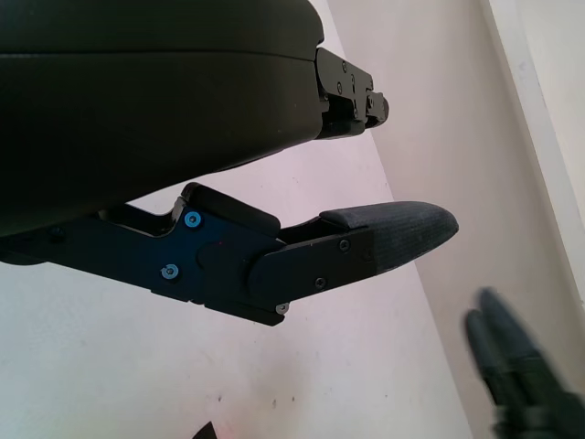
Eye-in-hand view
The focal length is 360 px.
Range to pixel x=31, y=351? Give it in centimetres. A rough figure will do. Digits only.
15
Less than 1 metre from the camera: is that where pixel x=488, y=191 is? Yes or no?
Yes
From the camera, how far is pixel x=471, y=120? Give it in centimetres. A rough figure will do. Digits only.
48
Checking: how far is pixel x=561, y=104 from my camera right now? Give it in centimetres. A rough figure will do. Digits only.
48
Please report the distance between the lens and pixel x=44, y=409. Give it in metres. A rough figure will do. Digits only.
0.15
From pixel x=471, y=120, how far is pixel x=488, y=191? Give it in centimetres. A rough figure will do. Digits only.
10
